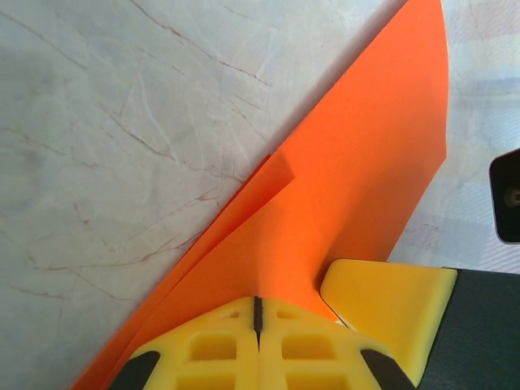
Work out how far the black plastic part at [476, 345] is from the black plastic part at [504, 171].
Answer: Approximately 9.9 centimetres.
